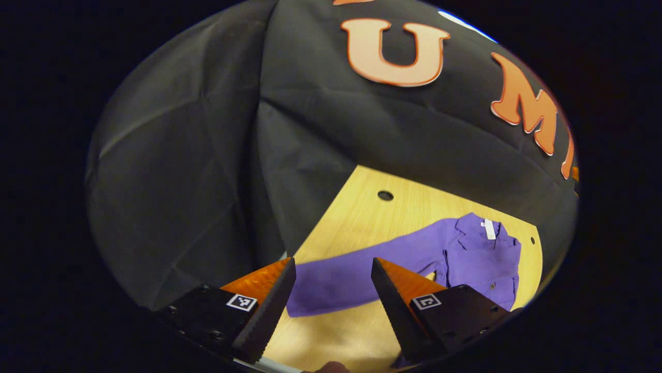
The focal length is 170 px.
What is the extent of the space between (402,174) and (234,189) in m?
0.647

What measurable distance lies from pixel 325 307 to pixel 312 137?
650 millimetres

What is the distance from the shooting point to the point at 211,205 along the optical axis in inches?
16.89

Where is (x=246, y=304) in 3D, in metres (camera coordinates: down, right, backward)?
(0.072, -0.047, -0.062)

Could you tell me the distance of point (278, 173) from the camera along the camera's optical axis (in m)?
0.720

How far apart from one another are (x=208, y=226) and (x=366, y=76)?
73.2 centimetres

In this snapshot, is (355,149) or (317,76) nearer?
(317,76)

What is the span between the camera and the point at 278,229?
0.891 meters

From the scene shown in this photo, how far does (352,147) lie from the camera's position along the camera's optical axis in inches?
24.43

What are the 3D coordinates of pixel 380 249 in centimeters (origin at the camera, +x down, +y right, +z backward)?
(16.6, 12.3, -37.1)

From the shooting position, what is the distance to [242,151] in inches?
21.43

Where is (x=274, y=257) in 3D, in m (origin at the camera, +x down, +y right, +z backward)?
(0.452, -0.332, -0.868)

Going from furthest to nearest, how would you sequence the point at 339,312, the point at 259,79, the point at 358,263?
1. the point at 259,79
2. the point at 358,263
3. the point at 339,312

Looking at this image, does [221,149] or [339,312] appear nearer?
[339,312]

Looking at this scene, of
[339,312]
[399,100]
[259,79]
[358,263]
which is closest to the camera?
[339,312]

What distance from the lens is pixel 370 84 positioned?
413 millimetres

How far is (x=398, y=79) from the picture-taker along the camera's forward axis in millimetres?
355

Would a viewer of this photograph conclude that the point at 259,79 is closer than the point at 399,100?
No

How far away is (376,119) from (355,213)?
35.5cm

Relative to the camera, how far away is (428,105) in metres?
0.374

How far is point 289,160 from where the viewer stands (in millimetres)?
701

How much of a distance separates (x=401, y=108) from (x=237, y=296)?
584 millimetres

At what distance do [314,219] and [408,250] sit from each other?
58.2 centimetres
